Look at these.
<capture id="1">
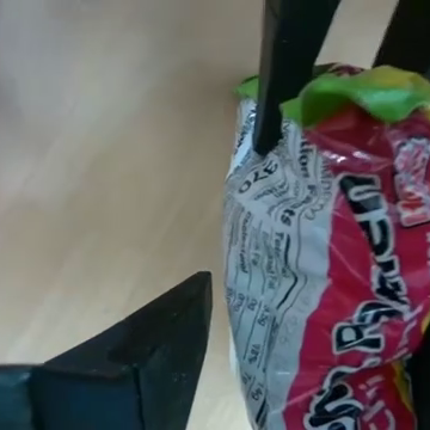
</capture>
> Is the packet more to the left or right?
right
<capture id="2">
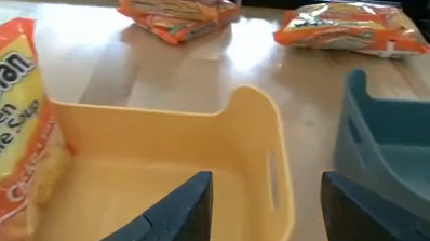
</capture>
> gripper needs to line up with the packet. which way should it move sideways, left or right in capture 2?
right
